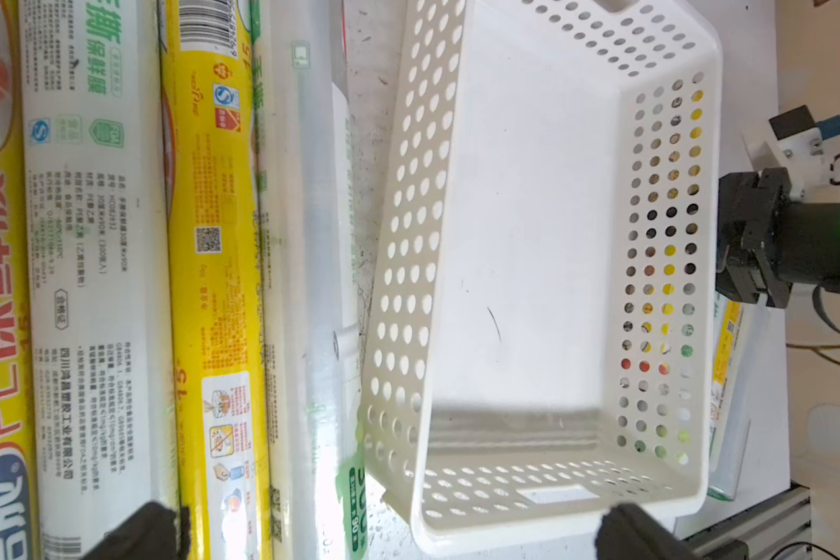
[request] Horizontal and vertical move so the jaws point at the barcode at [208, 242]? A rough figure will do. Spell it out.
[reply] left by eight centimetres / up by one centimetre
[request] How far must the end effector move forward until its tips are level with the barcode at [208, 242]? A rough figure will do. Spell it out.
[reply] twelve centimetres
